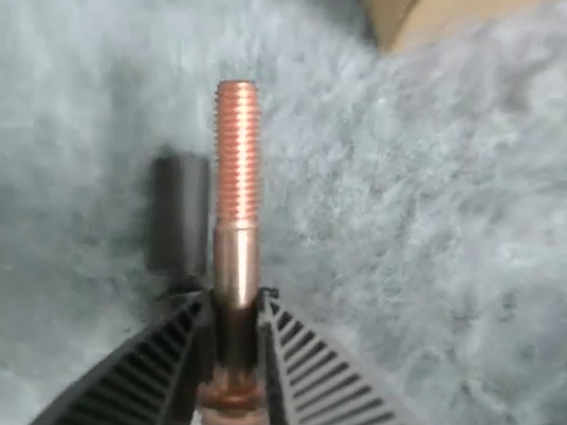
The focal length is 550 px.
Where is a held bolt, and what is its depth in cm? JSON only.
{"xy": [237, 166], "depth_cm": 12.4}
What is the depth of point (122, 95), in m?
0.176
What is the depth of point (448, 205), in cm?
16.6
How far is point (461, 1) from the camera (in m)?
0.136
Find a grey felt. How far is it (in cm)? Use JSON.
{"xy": [5, 80], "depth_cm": 17.9}
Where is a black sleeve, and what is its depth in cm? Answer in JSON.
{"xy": [179, 213], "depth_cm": 16.1}
